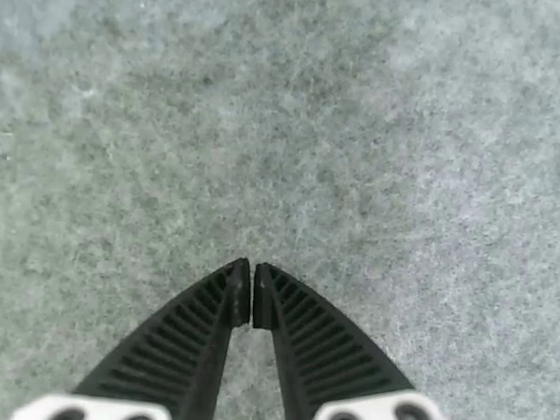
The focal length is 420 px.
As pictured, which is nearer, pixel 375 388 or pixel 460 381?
pixel 375 388

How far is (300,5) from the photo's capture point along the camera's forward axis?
0.126m

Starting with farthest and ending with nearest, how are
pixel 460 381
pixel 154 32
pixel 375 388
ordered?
1. pixel 460 381
2. pixel 154 32
3. pixel 375 388

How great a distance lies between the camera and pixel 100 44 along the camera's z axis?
122 millimetres

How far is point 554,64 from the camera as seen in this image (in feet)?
0.442

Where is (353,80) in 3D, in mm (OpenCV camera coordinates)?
(23, -40, 130)

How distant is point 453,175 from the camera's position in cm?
13.6

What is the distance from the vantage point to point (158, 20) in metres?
0.123

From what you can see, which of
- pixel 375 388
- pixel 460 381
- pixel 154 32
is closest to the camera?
pixel 375 388

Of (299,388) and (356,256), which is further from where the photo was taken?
(356,256)

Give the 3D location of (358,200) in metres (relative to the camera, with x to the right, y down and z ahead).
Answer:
(0.025, -0.003, 0.134)

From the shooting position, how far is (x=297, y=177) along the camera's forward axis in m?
0.131

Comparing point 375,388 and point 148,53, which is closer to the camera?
point 375,388

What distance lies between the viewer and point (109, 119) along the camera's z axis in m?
0.124

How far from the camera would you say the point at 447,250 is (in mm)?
138

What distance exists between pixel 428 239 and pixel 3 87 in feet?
0.447

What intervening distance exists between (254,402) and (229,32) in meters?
0.116

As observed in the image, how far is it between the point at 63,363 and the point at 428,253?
12.0 centimetres

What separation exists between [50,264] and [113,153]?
3.8 cm

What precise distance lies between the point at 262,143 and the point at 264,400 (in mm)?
83

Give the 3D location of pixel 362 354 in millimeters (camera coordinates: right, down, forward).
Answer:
(18, 31, 90)

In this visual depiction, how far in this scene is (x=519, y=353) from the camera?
0.475 feet

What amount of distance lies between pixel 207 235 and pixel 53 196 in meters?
0.046
